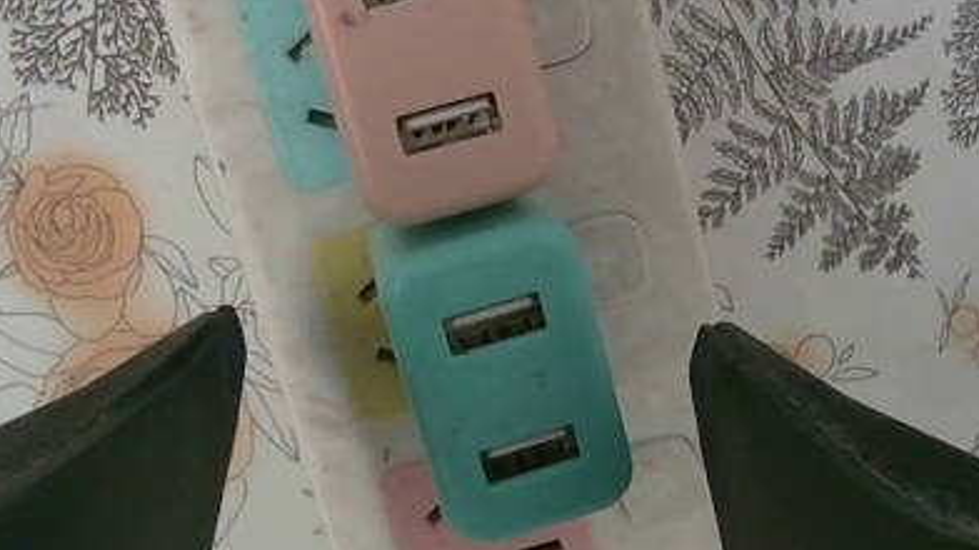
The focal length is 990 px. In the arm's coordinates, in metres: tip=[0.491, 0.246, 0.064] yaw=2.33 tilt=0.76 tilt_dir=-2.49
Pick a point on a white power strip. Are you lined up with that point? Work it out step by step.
White power strip: pixel (618, 191)
Where the gripper would land, going straight down: (465, 339)
Gap right in the image ≈ 0.027 m
Gap up in the image ≈ 0.021 m
Image right, in the arm's axes = (cos(yaw), sin(yaw)) = (cos(2.33), sin(2.33)) = (-0.688, 0.725)
Image up, in the arm's axes = (-sin(yaw), cos(yaw)) = (-0.725, -0.688)
Move = gap right × image right + gap up × image up = 0.027 × (-0.688, 0.725) + 0.021 × (-0.725, -0.688) = (-0.034, 0.005) m
Target = tip + move = (0.491, 0.246) + (-0.034, 0.005) = (0.457, 0.251) m
Distance to move = √((-0.034)² + 0.005²) = 0.034 m
Lined up (within 0.02 m)? 0.034 ≥ 0.02, so no
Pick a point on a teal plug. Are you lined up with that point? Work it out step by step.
Teal plug: pixel (485, 293)
Where the gripper would land, going straight down: (465, 339)
Gap right in the image ≈ 0.000 m
Gap up in the image ≈ 0.013 m
Image right, in the arm's axes = (cos(yaw), sin(yaw)) = (cos(2.33), sin(2.33)) = (-0.688, 0.725)
Image up, in the arm's axes = (-sin(yaw), cos(yaw)) = (-0.725, -0.688)
Move = gap right × image right + gap up × image up = 0.000 × (-0.688, 0.725) + 0.013 × (-0.725, -0.688) = (-0.009, -0.009) m
Target = tip + move = (0.491, 0.246) + (-0.009, -0.009) = (0.482, 0.237) m
Distance to move = √((-0.009)² + (-0.009)²) = 0.013 m
Lined up (within 0.02 m)? 0.013 < 0.02, so yes
